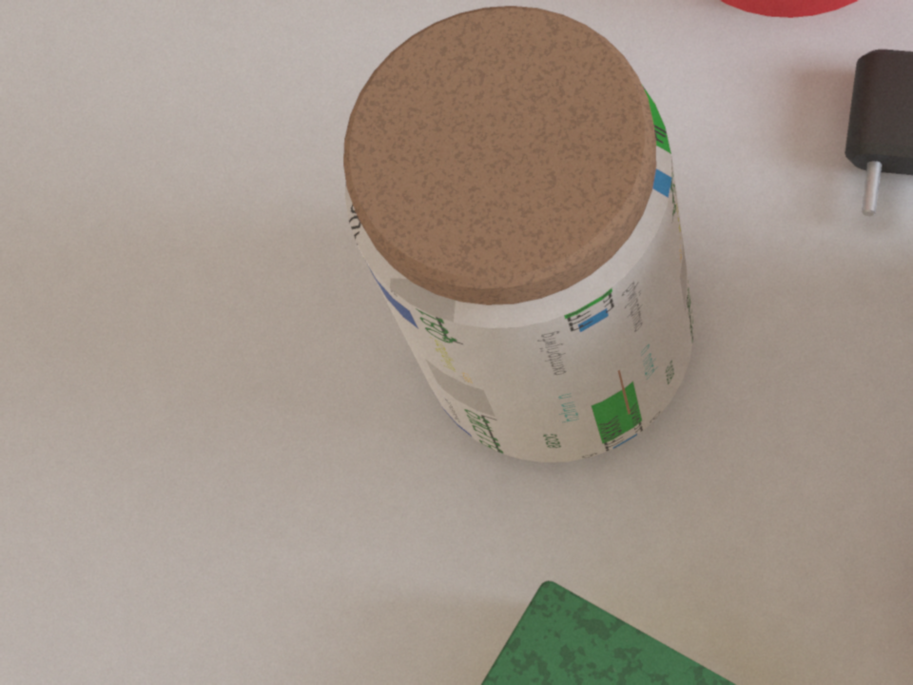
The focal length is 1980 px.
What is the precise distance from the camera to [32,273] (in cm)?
66.2

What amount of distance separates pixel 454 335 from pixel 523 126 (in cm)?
5.7

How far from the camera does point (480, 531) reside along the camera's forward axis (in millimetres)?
606

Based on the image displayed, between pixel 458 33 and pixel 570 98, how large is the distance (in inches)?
1.38

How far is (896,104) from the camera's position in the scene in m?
0.614

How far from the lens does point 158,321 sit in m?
0.649

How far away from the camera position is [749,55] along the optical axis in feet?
2.127

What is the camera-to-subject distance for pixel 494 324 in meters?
0.498

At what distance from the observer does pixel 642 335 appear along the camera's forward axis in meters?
0.540

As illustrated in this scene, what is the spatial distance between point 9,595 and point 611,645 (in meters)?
0.197

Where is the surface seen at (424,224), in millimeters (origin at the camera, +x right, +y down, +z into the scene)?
(-8, -29, 489)

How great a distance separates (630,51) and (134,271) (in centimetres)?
18.0

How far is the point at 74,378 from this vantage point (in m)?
0.646

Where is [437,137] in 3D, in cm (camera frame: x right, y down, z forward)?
(-0.5, -5.1, 49.7)

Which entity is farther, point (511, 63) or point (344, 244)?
point (344, 244)

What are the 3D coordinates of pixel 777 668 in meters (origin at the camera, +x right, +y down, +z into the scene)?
(0.094, 0.095, 0.577)

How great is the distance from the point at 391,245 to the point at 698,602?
166 millimetres

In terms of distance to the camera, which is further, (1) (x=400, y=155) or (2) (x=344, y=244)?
(2) (x=344, y=244)

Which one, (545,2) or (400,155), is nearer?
(400,155)

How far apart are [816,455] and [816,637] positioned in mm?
56

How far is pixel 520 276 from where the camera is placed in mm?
481
